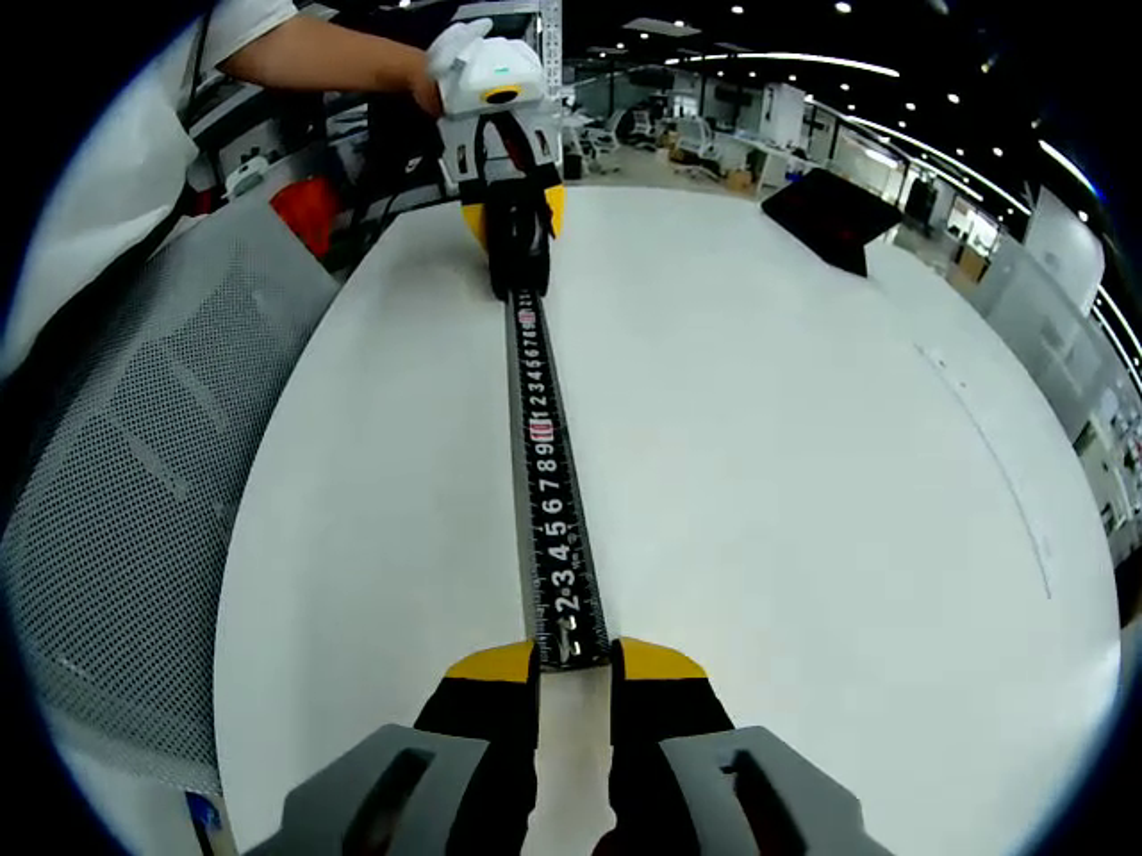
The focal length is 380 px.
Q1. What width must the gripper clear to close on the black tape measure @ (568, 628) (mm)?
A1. About 26 millimeters across.

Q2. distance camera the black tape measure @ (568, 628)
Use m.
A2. 0.114 meters or so.

